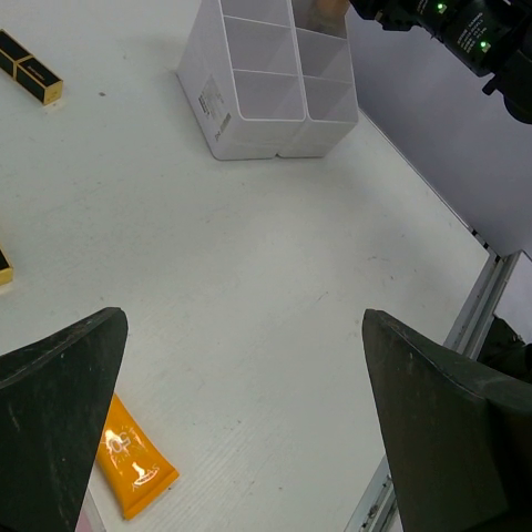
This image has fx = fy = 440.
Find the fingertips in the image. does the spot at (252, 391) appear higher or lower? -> Lower.
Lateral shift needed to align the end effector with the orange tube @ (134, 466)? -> Left 8.3 centimeters.
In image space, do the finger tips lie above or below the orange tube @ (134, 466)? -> Above.
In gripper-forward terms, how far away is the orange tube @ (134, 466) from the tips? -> 0.5 centimeters.
